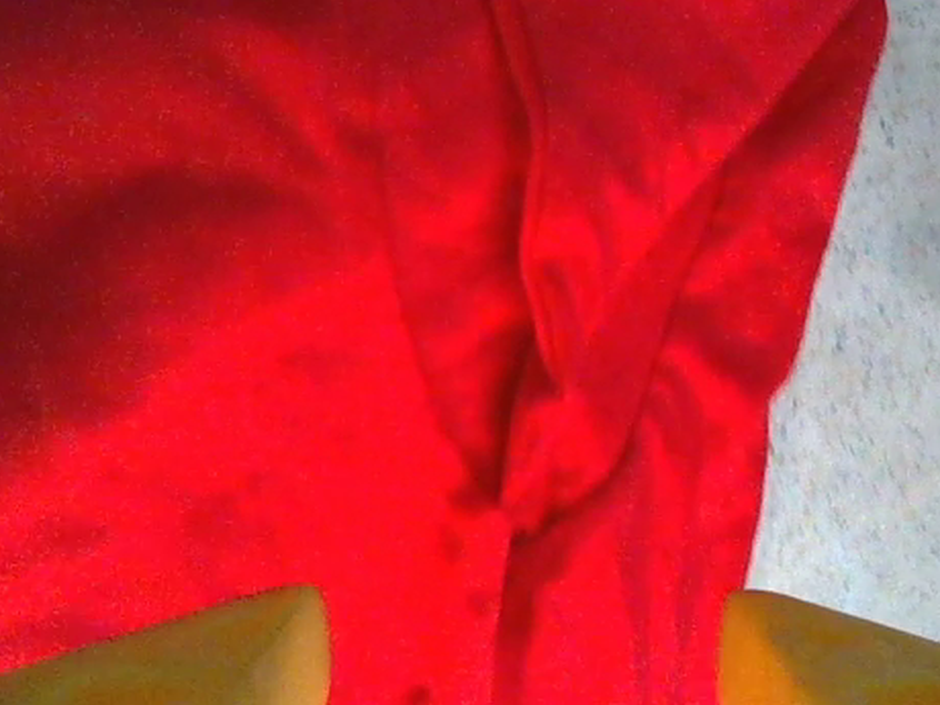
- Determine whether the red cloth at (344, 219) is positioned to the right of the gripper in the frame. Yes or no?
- no
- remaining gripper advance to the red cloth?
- 6.5 cm
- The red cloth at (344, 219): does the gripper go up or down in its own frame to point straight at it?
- up
